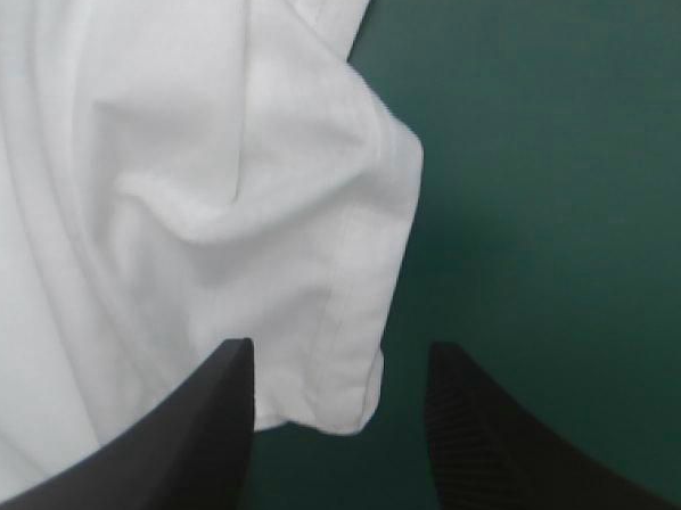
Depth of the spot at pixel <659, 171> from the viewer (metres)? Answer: It's roughly 0.18 m from the lens.
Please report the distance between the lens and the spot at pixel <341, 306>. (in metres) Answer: Depth: 0.19 m.
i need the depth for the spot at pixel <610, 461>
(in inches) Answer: It's about 8 in away.
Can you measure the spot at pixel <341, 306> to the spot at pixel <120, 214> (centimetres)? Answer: ~8 cm
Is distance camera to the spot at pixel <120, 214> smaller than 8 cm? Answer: no
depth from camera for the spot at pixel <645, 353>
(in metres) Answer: I'd estimate 0.19 m.
